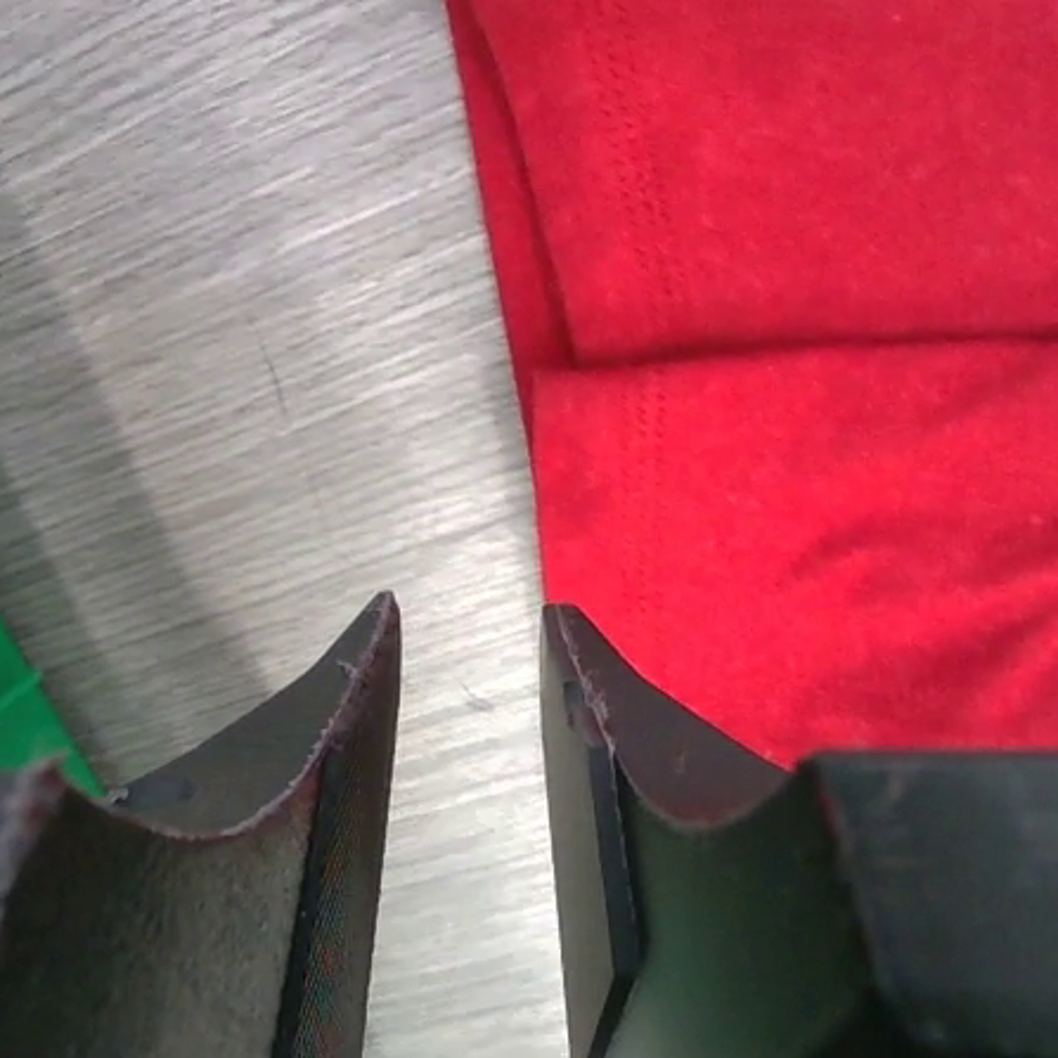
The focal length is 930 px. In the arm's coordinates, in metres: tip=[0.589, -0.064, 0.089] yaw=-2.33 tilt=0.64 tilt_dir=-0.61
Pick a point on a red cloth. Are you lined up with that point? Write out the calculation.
Red cloth: at (869, 211)
Spot straight below the gripper: (510, 509)
Gap right in the picture ≈ 0.072 m
Gap up in the picture ≈ 0.065 m
Picture right, in the arm's axes = (cos(yaw), sin(yaw)) = (cos(-2.33), sin(-2.33)) = (-0.688, -0.725)
Picture up, in the arm's axes = (-sin(yaw), cos(yaw)) = (0.725, -0.688)
Move = gap right × picture right + gap up × picture up = 0.072 × (-0.688, -0.725) + 0.065 × (0.725, -0.688) = (-0.002, -0.097) m
New position = tip + move = (0.589, -0.064) + (-0.002, -0.097) = (0.587, -0.161) m
Length of the move = √((-0.002)² + (-0.097)²) = 0.097 m
Lined up (within 0.02 m)? 0.097 ≥ 0.02, so no
